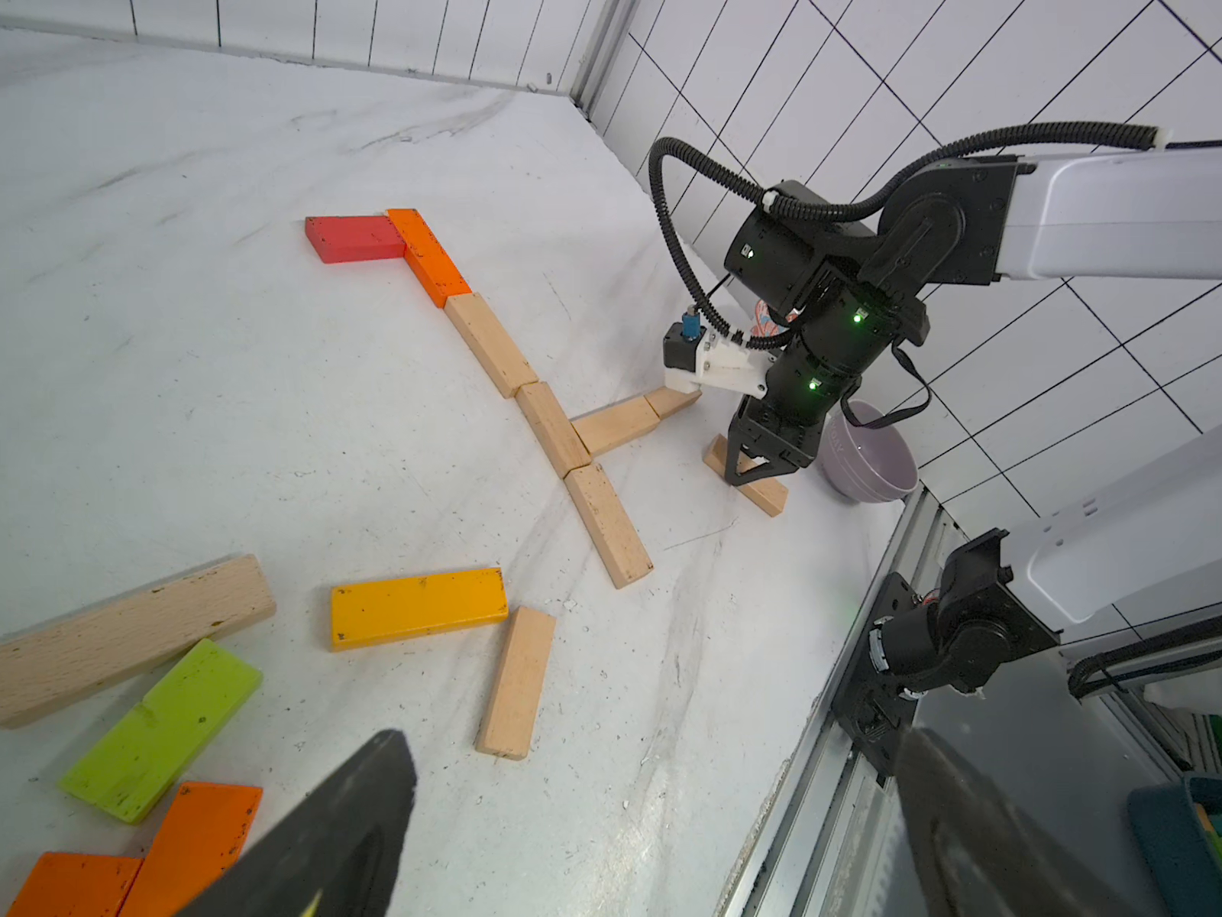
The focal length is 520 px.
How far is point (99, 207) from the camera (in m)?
0.308
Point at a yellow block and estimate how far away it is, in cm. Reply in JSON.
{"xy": [396, 609], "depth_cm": 27.6}
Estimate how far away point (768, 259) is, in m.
0.352
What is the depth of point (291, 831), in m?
0.069
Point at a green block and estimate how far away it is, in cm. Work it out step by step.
Pixel: (136, 762)
Edges: (135, 705), (191, 761)
Apparent size = sqrt((191 - 135)**2 + (761 - 705)**2) = 79 px
True size ~ 3.1 cm
Distance = focal length * true size / apparent size = 520 * 3.1 / 79 = 20.4 cm
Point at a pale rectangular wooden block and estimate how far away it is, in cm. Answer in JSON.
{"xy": [507, 730], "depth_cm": 27.6}
